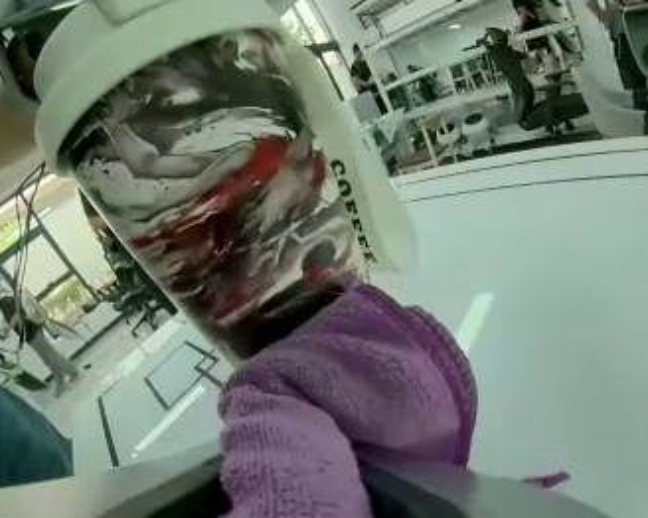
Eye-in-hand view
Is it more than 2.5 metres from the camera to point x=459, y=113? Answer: yes
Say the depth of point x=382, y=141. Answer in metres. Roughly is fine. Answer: 2.83 metres
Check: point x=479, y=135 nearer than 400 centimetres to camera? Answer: yes
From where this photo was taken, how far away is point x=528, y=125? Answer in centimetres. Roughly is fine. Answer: 224 centimetres
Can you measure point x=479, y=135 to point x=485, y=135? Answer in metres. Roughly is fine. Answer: 0.06 metres
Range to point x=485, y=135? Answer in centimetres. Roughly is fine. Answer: 294 centimetres
